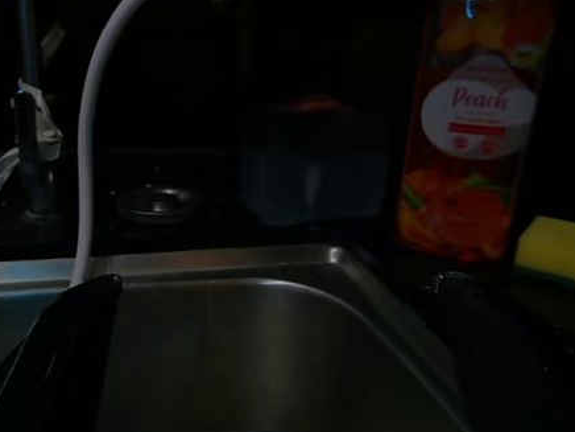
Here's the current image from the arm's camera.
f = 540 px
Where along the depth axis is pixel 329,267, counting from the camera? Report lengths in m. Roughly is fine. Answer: about 0.47m
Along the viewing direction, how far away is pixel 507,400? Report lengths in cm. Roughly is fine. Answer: about 8cm
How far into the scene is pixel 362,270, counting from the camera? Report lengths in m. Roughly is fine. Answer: about 0.45m
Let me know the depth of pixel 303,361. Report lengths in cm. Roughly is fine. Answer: about 46cm
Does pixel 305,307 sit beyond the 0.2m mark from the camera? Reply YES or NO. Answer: YES
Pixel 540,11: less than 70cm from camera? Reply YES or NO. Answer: YES
